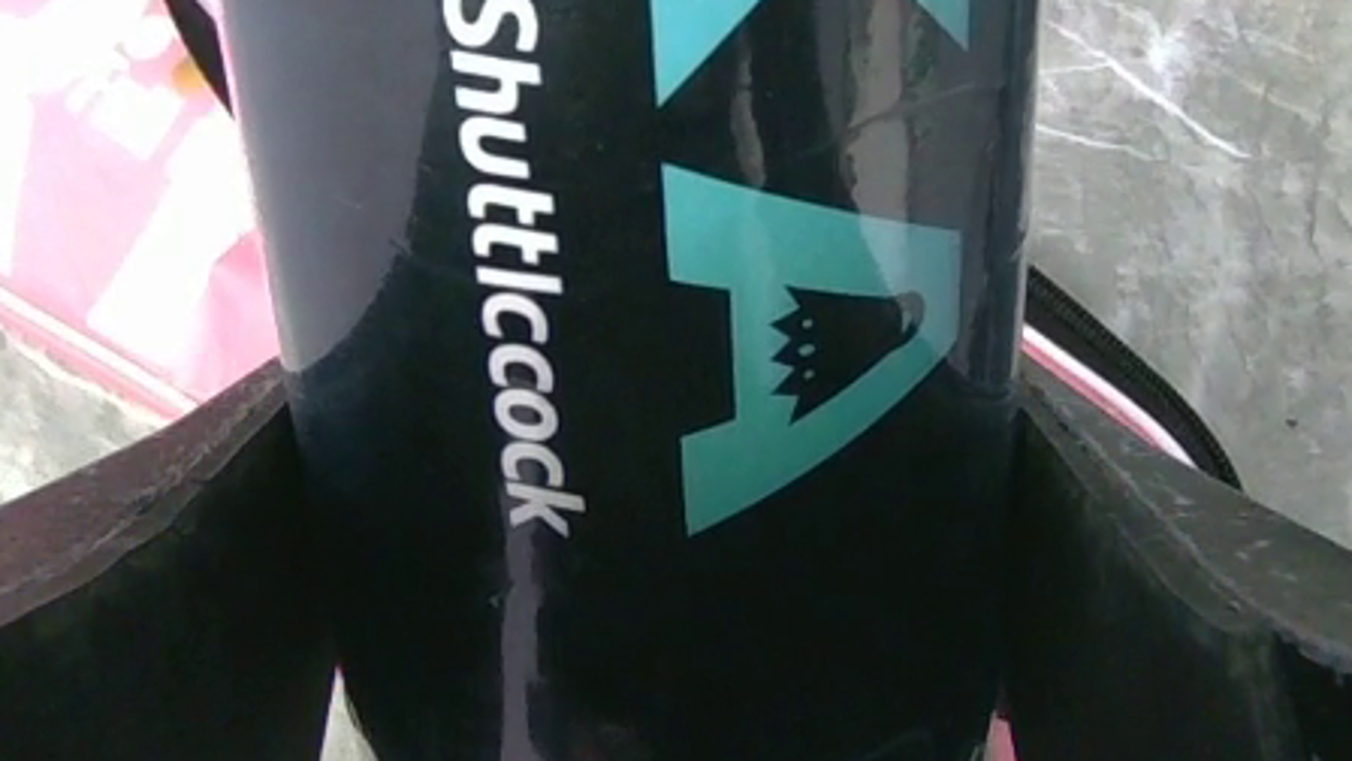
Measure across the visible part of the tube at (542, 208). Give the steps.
Actual span ~ 5.7 cm
Opposite edges: (261, 208), (1021, 208)
Span in pixels = 1021 - 261 = 760 px
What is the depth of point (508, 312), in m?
0.089
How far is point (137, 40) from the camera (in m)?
0.351
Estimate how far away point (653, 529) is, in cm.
9.6
